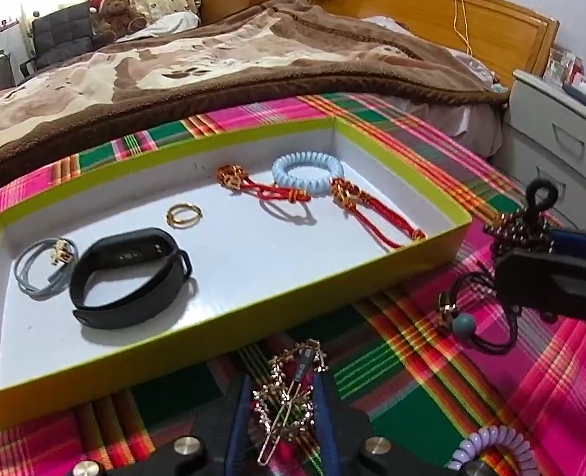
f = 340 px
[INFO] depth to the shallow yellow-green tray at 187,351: 12cm.
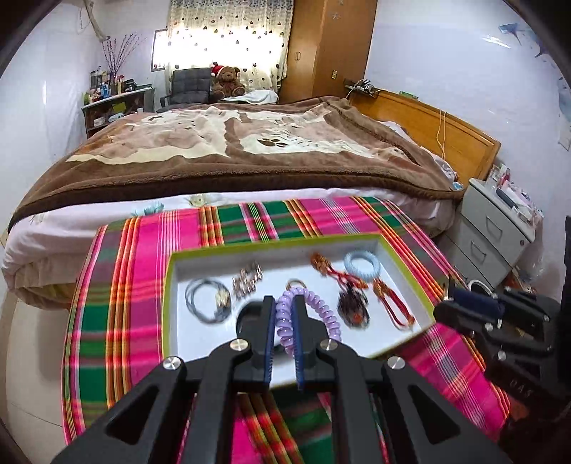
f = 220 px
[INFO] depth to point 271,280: 25cm.
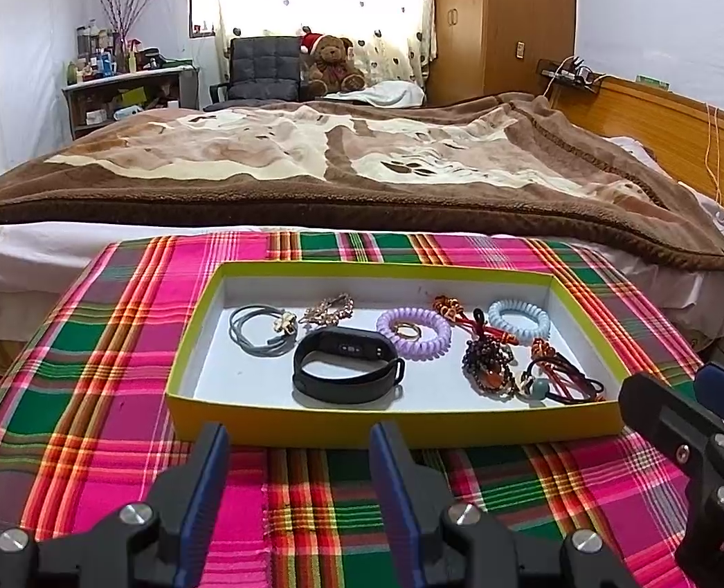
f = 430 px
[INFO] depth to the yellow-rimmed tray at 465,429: 21cm.
